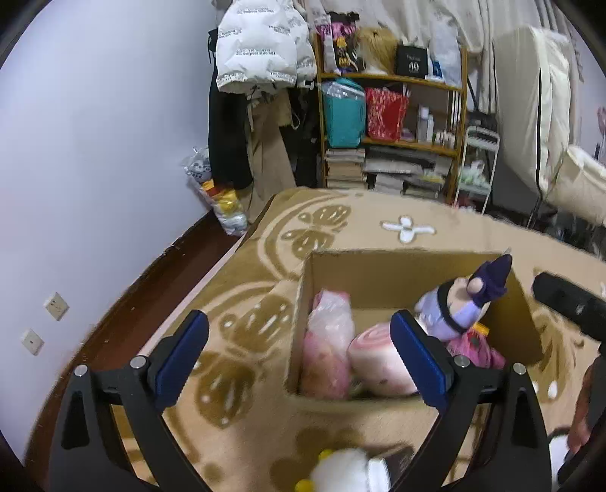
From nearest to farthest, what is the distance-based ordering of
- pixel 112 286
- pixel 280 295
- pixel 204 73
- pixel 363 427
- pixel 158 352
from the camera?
pixel 158 352 → pixel 363 427 → pixel 280 295 → pixel 112 286 → pixel 204 73

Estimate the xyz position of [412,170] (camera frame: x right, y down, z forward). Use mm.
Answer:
(562, -381, 1030)

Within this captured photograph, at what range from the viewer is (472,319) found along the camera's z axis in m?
0.148

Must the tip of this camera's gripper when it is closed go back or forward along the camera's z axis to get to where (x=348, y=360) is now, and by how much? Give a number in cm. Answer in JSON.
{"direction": "forward", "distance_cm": 6.8}

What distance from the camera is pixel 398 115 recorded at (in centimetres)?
87.2

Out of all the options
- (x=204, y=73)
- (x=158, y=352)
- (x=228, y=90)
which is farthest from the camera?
(x=204, y=73)

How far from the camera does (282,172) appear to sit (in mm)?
1096

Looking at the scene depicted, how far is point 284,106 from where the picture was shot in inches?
37.73

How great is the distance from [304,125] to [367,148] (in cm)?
34.2

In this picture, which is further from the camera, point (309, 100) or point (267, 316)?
point (309, 100)

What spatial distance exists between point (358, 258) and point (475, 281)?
11.9 centimetres

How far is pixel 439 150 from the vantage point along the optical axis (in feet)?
2.978

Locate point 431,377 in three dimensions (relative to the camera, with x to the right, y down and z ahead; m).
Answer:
(0.047, 0.047, 0.064)

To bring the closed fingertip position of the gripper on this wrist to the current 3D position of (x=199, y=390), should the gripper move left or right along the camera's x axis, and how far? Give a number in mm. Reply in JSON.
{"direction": "left", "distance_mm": 124}

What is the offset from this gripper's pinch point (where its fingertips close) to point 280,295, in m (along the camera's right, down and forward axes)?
(-0.028, 0.037, 0.209)

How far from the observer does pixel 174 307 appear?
91.4 cm

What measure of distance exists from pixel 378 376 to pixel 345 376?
38mm

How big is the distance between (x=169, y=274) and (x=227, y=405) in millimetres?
994

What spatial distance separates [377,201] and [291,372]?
0.470 metres

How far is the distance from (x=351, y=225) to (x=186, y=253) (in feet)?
3.188

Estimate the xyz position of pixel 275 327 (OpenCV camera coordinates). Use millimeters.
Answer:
(-33, 106, 297)

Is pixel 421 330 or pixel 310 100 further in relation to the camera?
pixel 310 100

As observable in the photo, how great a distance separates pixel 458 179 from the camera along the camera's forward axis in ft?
2.981

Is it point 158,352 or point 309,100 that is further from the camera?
point 309,100

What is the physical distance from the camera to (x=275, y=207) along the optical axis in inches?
23.77

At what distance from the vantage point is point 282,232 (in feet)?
1.581

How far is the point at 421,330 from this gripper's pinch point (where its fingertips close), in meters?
0.068
